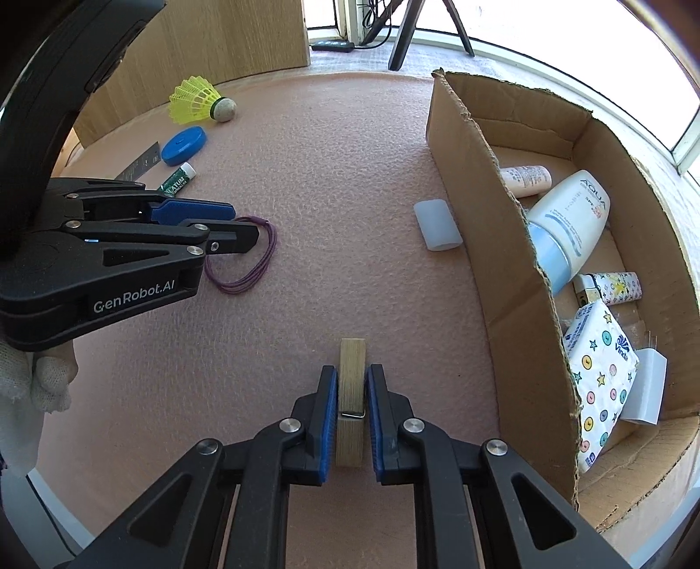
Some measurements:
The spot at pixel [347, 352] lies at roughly 5 inches from the camera.
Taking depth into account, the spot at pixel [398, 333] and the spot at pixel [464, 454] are 3 inches apart.
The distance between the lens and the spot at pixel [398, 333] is 5 inches.
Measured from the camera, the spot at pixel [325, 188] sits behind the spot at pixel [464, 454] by 4 inches.
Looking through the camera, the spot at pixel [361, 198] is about 6 inches away.
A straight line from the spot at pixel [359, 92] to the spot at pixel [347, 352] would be 10 inches long.
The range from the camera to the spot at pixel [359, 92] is 8 inches.
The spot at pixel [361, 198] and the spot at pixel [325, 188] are 1 inch apart.
